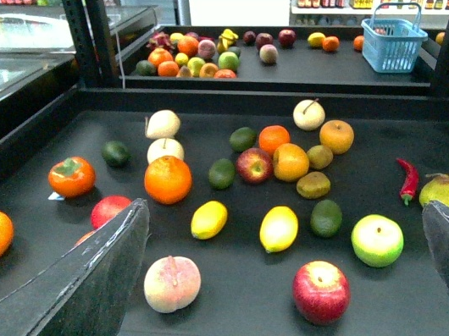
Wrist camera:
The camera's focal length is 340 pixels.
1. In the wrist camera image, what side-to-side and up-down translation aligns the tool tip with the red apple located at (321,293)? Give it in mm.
82 mm right; 353 mm down
